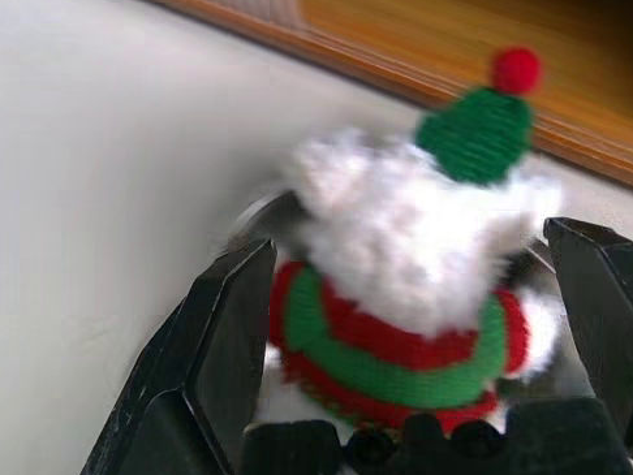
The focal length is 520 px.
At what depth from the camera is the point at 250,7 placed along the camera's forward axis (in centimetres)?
25.9

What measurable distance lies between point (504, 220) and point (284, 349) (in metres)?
0.08

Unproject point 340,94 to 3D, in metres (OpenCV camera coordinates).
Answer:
(0.012, -0.068, 0.239)

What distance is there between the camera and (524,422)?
6.1 cm

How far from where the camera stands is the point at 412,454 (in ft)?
0.20

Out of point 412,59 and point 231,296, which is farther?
point 412,59

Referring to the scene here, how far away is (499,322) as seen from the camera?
145 mm

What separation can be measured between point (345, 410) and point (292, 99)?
0.489ft

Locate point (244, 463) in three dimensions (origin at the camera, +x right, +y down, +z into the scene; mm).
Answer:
(-8, 26, 60)

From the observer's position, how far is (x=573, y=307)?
93 millimetres

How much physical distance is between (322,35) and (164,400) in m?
0.21

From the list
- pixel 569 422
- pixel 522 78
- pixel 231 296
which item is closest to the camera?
pixel 569 422

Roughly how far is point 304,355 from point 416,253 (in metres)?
0.05

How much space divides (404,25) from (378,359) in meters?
0.17

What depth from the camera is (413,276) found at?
137 millimetres

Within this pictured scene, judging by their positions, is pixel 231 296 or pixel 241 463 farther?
pixel 231 296

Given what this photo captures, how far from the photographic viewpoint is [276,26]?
0.25 meters

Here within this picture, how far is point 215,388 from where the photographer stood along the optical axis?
74mm

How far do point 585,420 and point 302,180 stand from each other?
0.347ft

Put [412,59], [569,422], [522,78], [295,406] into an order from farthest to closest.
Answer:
[412,59] > [295,406] > [522,78] > [569,422]

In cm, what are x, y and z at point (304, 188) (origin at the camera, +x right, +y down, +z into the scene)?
(-0.3, -1.5, 15.2)

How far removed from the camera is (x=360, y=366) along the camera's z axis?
0.15 m

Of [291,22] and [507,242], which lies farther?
[291,22]
